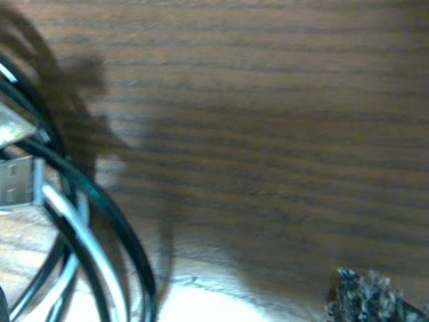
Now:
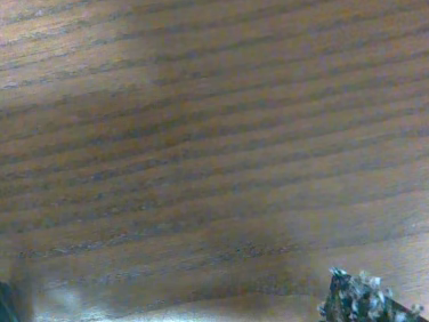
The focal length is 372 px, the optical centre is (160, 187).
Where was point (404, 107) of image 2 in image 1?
out of view
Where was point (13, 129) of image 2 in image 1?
[375, 135]
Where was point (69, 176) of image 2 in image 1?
[413, 196]
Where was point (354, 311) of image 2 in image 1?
on the gripper
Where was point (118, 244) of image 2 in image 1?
out of view
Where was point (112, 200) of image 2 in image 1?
out of view
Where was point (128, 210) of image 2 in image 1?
out of view
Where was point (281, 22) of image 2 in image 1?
out of view
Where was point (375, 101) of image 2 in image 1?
out of view
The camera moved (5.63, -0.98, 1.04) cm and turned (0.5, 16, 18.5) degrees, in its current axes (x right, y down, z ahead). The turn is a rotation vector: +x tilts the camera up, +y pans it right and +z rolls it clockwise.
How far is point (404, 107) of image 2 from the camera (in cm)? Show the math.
Same point in image 1: out of view, so can't triangulate
Depth by eye ≈ 9.7 cm
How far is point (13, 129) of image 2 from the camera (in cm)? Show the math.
Same point in image 1: (375, 135)
Lens distortion: small
Corrected for the turn = (375, 135) rotated by (-0.5, -16, -18.5) degrees = (231, 100)
Disparity in x = 231 − 13 = 218 px
Pixels from centre = 231 − 160 = 71 px
Depth = (focal length × move right − pixels from centre × move ahead) / disparity = (372 × 5.63 − 71 × 1.04) / 218 = (2094.36 − 73.84) / 218 = 2020.52 / 218 = 9.3 cm
